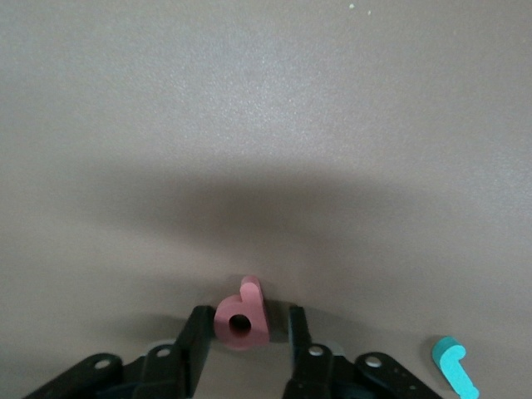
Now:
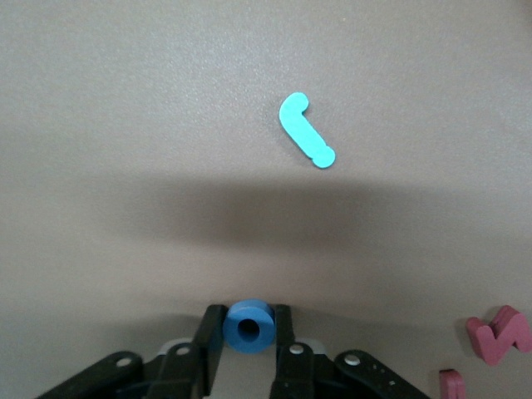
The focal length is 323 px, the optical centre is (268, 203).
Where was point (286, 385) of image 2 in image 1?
on the gripper
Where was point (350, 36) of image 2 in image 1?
[500, 293]
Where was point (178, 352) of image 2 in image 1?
on the gripper
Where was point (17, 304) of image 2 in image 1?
out of view
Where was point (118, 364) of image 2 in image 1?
on the gripper
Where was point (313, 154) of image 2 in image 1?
[457, 387]
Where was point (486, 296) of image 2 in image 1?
out of view
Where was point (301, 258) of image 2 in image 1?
out of view
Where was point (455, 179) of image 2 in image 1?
out of view
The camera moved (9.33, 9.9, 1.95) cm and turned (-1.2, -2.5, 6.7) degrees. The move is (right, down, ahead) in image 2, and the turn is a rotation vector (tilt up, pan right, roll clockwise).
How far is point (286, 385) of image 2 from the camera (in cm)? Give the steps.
Same point in image 1: it moves with the camera, so can't triangulate
Depth by eye ~ 9.1 cm
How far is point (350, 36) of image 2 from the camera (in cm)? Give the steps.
Same point in image 1: (500, 293)
Lens distortion: small
With the camera's turn undone = (500, 293) rotated by (1.2, 2.5, -6.7) degrees = (530, 259)
Disparity in y = 259 - 36 = 223 px
Pixels from centre = 259 - 203 = 56 px
Depth = (focal length * move down - pixels from centre * move ahead) / disparity = (323 * 9.9 - 56 * 1.95) / 223 = (3197.7 - 109.2) / 223 = 3088.5 / 223 = 13.8 cm
